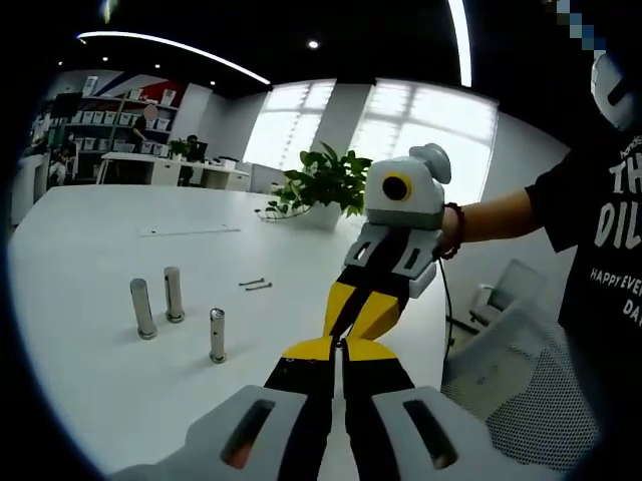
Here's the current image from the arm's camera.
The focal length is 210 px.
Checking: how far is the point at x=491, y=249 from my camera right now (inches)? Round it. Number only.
76
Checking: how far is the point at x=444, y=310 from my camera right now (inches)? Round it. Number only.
19
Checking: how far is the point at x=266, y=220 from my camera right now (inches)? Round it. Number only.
29
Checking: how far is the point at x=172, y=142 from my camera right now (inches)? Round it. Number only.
92
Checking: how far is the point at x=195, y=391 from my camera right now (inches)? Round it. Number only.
5
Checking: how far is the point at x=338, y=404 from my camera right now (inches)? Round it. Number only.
7
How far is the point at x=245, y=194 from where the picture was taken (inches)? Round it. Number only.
44
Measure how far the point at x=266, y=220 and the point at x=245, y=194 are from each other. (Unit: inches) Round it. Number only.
19
